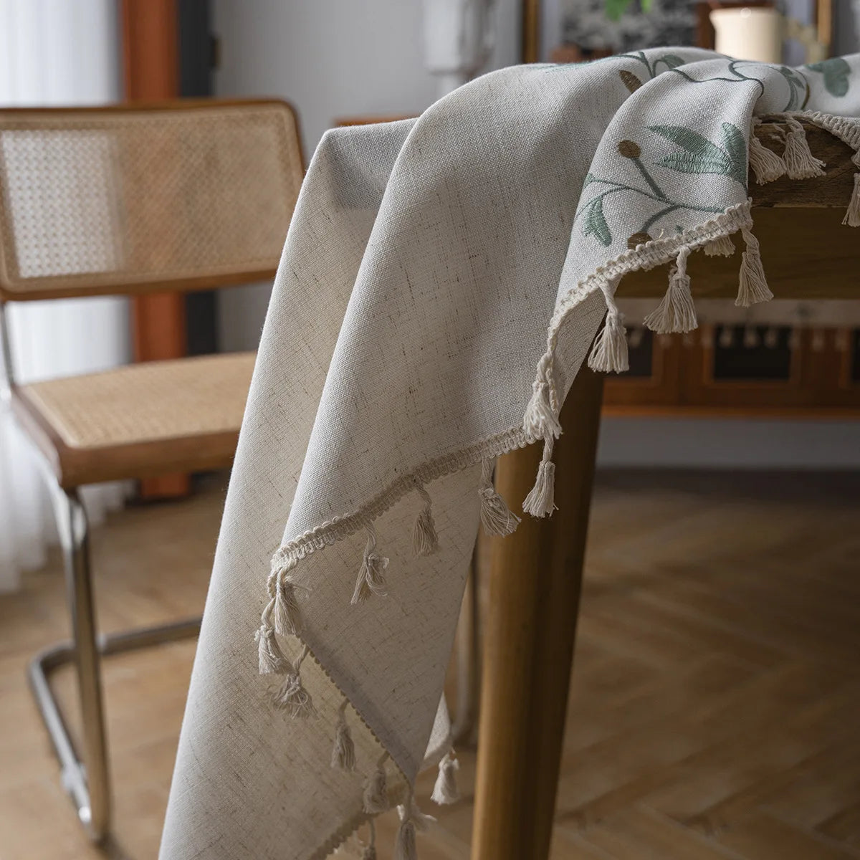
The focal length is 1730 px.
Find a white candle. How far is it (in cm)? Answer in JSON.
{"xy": [749, 33], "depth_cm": 188.7}
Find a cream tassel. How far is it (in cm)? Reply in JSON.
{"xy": [610, 338], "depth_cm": 124.9}
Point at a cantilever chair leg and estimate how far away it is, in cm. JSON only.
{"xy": [87, 672], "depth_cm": 196.8}
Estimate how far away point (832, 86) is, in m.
1.43
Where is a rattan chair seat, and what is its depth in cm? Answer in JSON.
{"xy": [138, 418], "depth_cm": 207.8}
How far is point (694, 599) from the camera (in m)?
2.78
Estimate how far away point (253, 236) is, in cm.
242.8
